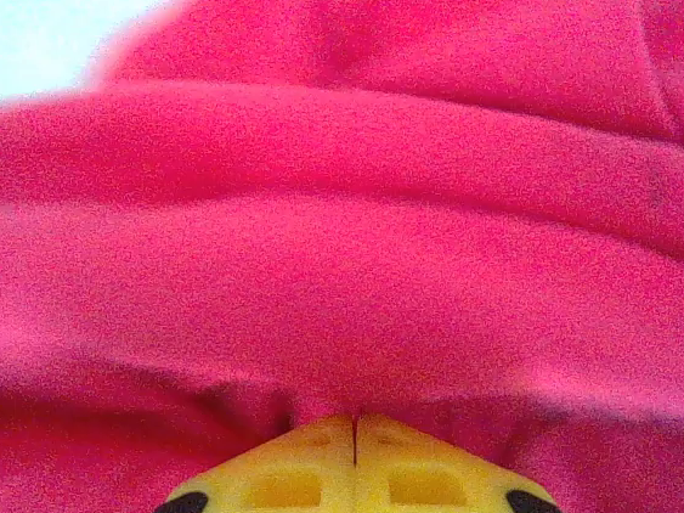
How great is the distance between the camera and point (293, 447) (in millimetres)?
76

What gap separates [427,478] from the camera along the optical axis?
2.77 inches

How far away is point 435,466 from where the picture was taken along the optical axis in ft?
0.23

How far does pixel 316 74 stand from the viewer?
12.6cm

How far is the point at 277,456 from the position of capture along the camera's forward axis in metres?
0.07

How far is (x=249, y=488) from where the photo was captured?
67 mm

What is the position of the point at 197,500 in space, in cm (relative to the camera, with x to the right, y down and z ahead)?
(-1.9, 3.2, 6.2)

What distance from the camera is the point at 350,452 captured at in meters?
0.07

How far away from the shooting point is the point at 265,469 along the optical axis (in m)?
0.07

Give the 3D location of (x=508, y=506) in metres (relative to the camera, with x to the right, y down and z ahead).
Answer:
(0.021, 0.031, 0.059)

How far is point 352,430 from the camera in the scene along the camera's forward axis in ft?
0.27
